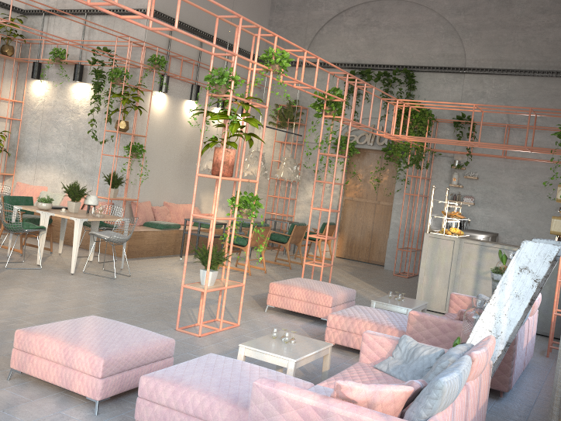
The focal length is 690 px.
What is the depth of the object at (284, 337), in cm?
597.0
